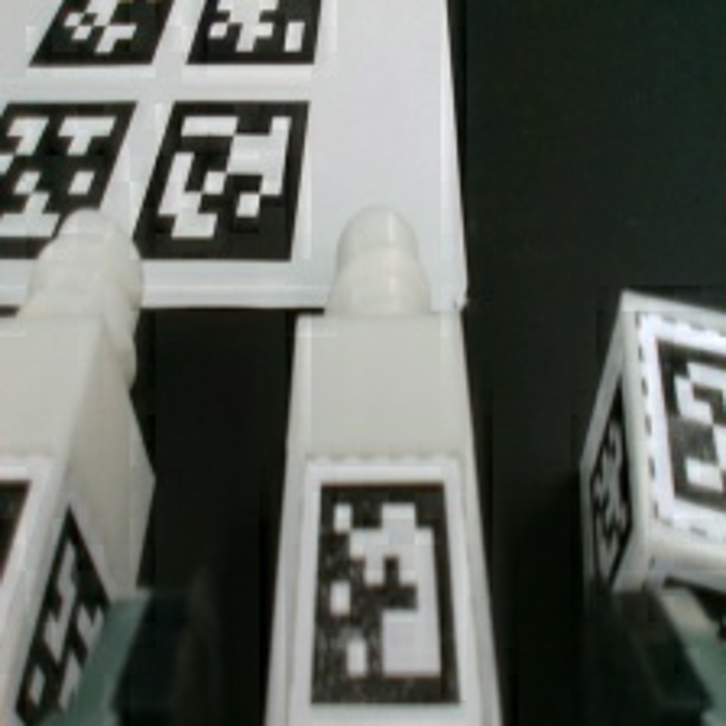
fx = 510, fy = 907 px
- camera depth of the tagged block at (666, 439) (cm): 8.2
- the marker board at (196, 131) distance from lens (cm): 17.4
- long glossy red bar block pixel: Not visible.
